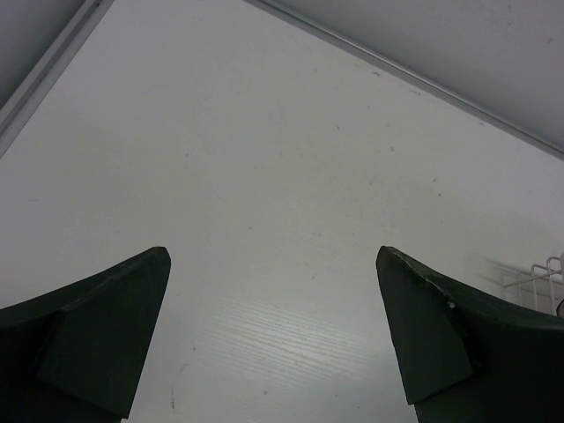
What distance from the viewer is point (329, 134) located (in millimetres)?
511

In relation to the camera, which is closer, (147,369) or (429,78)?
(147,369)

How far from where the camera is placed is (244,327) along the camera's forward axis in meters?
0.384

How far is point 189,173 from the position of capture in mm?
423

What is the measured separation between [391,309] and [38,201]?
38.2 centimetres

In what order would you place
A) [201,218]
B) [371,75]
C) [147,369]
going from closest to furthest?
[147,369]
[201,218]
[371,75]

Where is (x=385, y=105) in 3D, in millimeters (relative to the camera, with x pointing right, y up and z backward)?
(168, 184, -568)

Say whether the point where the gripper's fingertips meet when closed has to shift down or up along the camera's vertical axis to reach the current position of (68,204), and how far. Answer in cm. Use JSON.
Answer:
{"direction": "up", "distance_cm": 3.0}

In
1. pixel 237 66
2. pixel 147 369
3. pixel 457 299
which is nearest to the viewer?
pixel 457 299

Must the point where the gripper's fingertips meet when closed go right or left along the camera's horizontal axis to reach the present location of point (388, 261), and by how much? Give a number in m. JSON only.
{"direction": "right", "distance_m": 0.046}

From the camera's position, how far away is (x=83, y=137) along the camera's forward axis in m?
0.397

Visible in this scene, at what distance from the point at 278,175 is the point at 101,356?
37.9cm

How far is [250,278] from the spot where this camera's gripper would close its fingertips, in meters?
0.263

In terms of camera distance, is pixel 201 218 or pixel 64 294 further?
pixel 201 218

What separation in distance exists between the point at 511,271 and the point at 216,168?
0.476 metres

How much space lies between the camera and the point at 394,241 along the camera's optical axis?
483 mm

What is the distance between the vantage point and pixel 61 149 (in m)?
0.384

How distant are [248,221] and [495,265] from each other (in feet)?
1.284

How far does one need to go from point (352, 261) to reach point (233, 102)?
0.885 feet

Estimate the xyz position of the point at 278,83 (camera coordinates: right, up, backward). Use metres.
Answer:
(-0.009, 0.198, -0.513)

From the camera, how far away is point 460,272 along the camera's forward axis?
1.646 ft

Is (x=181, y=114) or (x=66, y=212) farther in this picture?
(x=181, y=114)

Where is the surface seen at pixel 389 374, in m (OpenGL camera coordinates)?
(0.128, -0.194, -0.417)

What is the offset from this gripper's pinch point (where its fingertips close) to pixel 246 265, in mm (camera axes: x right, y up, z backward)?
(-39, -42, -258)

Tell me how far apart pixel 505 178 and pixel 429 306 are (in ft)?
2.039

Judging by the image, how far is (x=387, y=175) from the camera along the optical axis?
20.45 inches

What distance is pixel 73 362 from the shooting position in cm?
8.4
